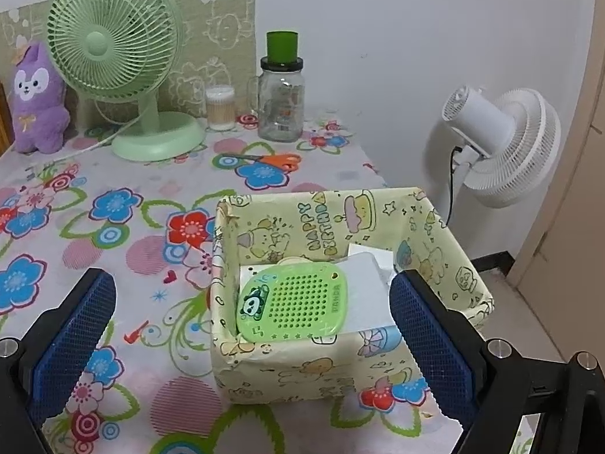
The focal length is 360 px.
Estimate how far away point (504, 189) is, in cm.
58.6
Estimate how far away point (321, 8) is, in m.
0.645
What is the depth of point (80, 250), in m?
0.390
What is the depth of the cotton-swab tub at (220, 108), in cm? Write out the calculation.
Actual size ≈ 8.6 cm
Edge pixels: (219, 84), (222, 130)
Apparent size = sqrt((222 - 219)^2 + (130 - 84)^2) = 46 px
Distance = focal length * actual size / apparent size = 360 * 8.6 / 46 = 67.3 cm
